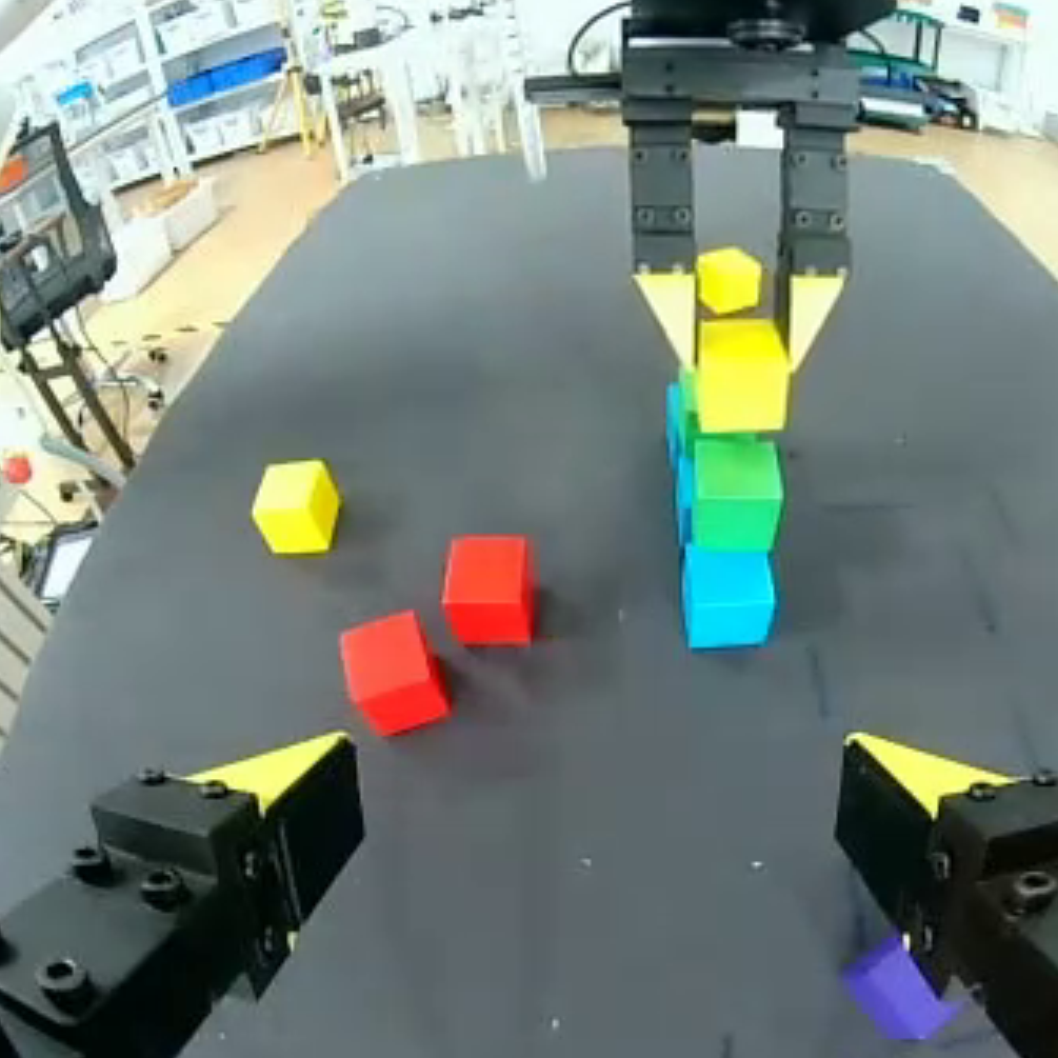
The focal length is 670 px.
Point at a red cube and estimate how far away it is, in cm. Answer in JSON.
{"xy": [487, 582], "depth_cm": 24.2}
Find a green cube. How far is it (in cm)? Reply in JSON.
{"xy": [740, 487], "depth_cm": 23.0}
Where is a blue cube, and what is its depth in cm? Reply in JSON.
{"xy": [724, 582], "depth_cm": 23.8}
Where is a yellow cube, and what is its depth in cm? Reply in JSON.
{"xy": [298, 500], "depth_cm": 27.2}
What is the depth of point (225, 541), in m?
0.298
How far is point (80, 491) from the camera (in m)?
1.391
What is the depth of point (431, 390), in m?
0.370
